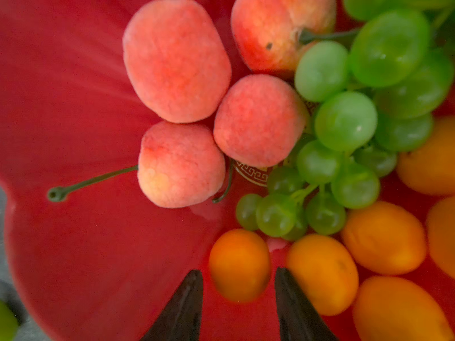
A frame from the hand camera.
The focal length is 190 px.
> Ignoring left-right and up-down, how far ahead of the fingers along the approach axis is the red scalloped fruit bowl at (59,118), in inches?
1.2 in
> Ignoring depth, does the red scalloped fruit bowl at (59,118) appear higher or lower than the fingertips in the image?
Higher
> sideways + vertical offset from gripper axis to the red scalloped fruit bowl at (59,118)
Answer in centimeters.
Left: 8.7 cm; up: 6.8 cm
